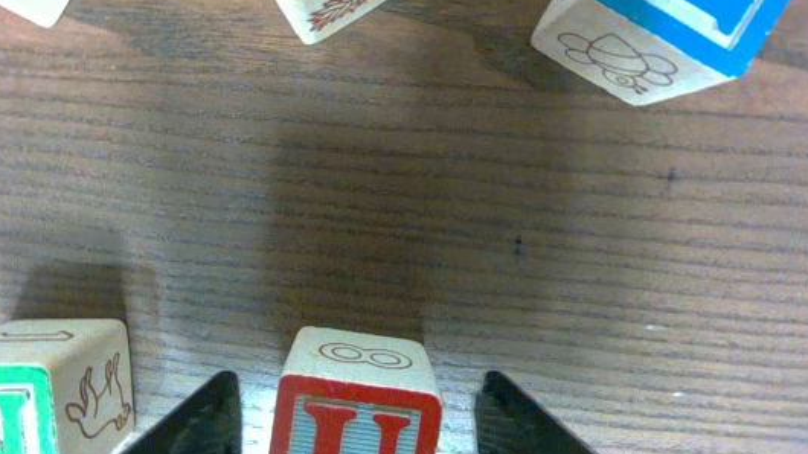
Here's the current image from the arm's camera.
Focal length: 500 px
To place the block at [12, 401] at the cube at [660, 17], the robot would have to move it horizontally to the right in the image.
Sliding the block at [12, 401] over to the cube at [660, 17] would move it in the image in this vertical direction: up.
